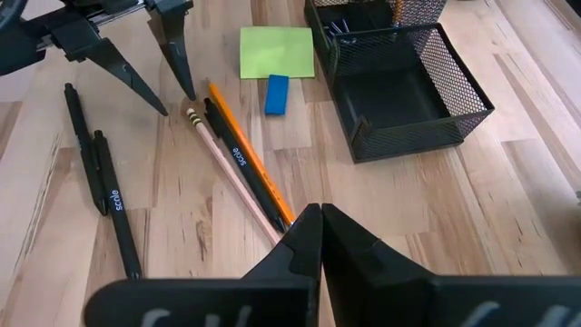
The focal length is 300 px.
Q1. Give me the range from the camera to the surface at (255, 65).
A1. Approx. 11.6 inches.

Q2. nearer the camera? the surface at (26, 43) or the surface at (122, 37)
A2. The surface at (26, 43).

Q3. How far off is the surface at (357, 201) from whoever took this picture?
A3. Approx. 9.6 inches.

Q4. Guess how far the surface at (228, 160) is from the lens.
A4. Approx. 10.1 inches.

Q5. What is the distance between the camera and the surface at (564, 220)?
A5. Approx. 9.5 inches.

